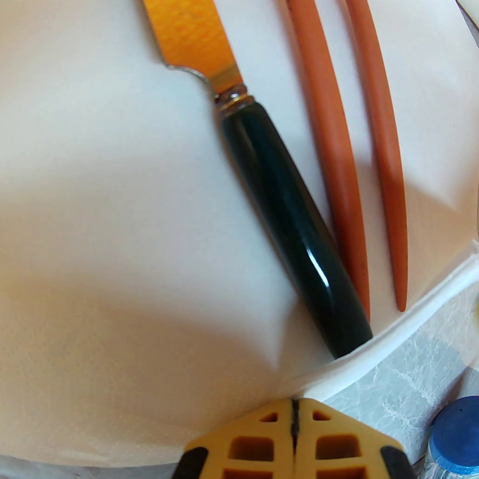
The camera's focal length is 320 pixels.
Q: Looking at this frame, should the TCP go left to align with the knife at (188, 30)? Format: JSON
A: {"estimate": true}
